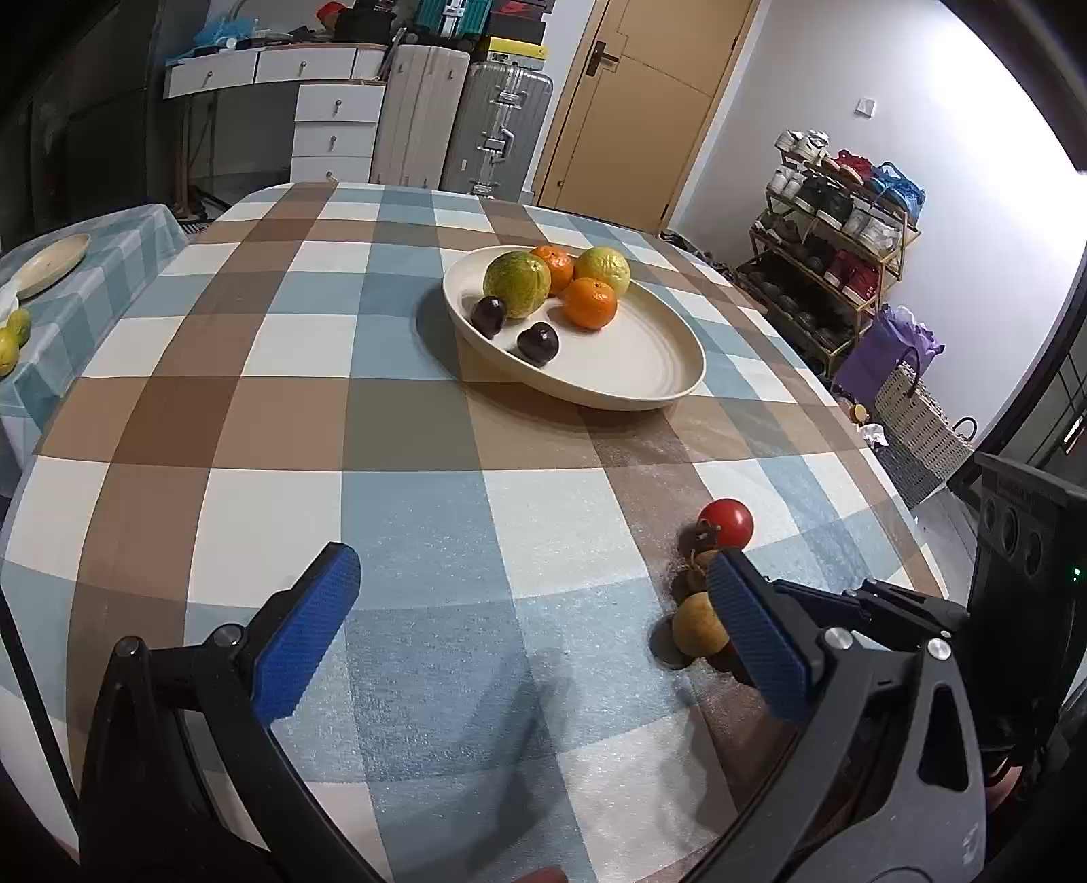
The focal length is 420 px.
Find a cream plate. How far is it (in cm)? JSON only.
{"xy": [643, 360], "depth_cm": 30.5}
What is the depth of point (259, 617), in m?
0.066
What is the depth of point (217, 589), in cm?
11.6
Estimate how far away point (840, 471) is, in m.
0.298
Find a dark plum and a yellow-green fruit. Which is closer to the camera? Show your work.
Dark plum: at (488, 314), depth: about 25.3 cm
Yellow-green fruit: at (602, 261), depth: about 31.6 cm
Comparison: 25.3 < 31.6
Closer to the camera: dark plum
